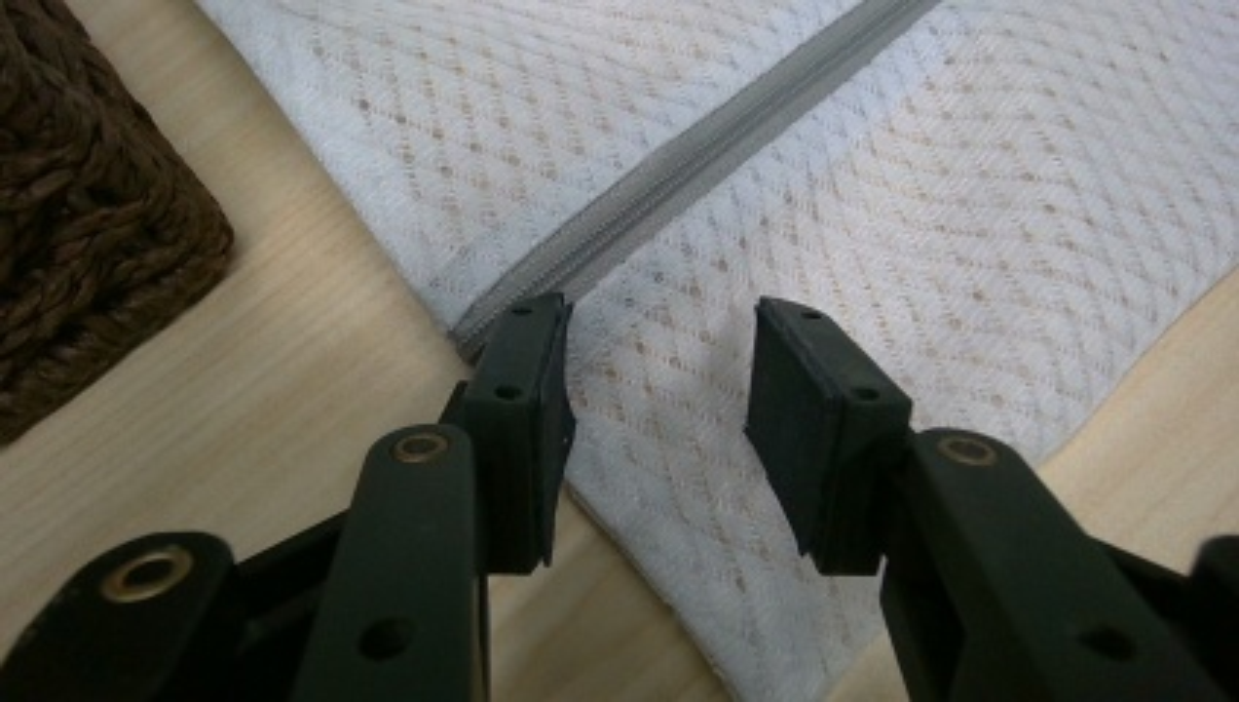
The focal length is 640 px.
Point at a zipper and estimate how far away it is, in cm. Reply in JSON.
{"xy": [574, 255], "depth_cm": 10.7}
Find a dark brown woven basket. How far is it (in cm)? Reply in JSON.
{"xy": [115, 226], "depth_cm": 9.3}
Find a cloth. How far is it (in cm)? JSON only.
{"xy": [986, 209], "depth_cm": 12.6}
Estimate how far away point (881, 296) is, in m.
0.116
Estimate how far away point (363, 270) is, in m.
0.120
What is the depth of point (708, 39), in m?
0.124
